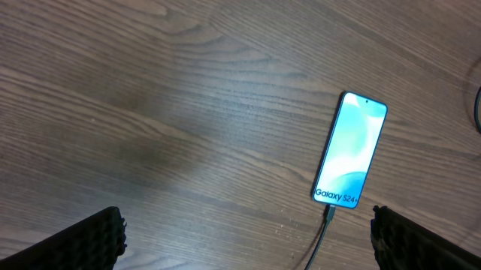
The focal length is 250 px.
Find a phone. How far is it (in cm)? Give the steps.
Position in the image: (356, 127)
Edge pixels: (333, 204), (366, 98)
Apparent size = sqrt((366 - 333)^2 + (204 - 98)^2) = 111 px
Real size ≈ 15.5 cm
Depth = focal length * real size / apparent size = 250 * 15.5 / 111 = 34.9 cm
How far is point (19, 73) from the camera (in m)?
0.248
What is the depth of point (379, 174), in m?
0.367
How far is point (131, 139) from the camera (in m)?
0.281
